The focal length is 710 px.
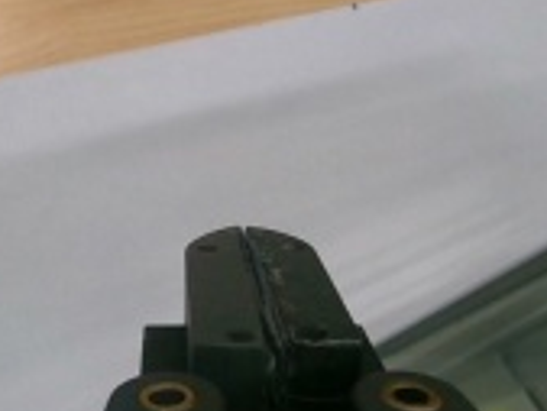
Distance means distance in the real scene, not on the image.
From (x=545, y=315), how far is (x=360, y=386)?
188mm

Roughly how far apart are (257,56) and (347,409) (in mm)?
246

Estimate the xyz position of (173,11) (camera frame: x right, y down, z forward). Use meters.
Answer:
(-0.048, -0.090, 0.334)

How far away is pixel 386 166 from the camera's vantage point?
302 mm

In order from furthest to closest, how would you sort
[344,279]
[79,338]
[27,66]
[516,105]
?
[516,105] > [27,66] > [344,279] > [79,338]

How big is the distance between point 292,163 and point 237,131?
0.025m

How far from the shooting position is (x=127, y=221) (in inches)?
9.27

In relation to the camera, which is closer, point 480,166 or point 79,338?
point 79,338

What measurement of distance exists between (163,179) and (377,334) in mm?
94

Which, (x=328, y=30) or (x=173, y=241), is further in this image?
(x=328, y=30)

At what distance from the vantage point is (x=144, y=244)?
0.233 meters

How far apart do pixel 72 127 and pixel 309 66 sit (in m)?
0.115

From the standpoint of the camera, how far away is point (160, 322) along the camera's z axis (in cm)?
22.0

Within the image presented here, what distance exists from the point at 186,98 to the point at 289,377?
0.208m

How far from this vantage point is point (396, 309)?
0.262 meters

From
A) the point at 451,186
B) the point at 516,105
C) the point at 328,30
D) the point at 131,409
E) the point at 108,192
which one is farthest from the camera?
the point at 516,105

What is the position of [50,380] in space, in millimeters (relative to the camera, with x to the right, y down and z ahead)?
(-65, 51, 194)

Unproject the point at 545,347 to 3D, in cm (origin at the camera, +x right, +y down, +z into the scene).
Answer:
(9.3, 5.0, 25.6)

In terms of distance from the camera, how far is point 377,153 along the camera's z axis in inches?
11.96

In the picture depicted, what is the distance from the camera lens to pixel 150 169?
0.251 meters

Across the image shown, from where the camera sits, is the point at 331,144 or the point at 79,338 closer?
the point at 79,338

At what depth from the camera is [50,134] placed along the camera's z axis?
24.1cm

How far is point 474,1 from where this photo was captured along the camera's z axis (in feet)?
1.302
